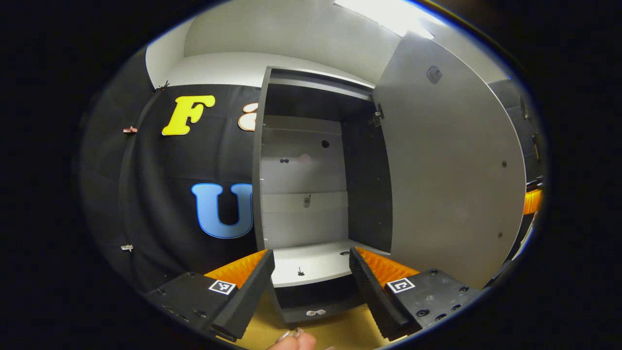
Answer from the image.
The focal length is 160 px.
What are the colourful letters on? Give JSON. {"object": "colourful letters", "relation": "on", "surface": "dark cloth"}
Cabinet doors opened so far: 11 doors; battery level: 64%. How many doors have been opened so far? 11 doors have been opened so far.
Estimate how far from the lens the surface at (212,104) is. Answer in cm. Digits only. 69.1
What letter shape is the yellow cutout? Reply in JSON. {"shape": "F"}
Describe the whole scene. A tall, narrow grey cabinet stands with its door swung open to the right. To its left, a dark cloth hangs on the wall with colourful letters on it. Two black gripper fingers with orange parts and square markers reach in from the bottom of the view.
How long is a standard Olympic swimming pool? A standard Olympic swimming pool is 50 metres long.
